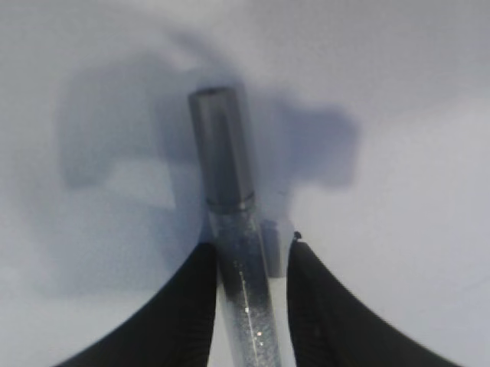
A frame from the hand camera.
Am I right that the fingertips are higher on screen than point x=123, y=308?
yes

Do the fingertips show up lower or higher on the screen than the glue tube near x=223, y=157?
lower

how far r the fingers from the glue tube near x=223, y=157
4.0 centimeters

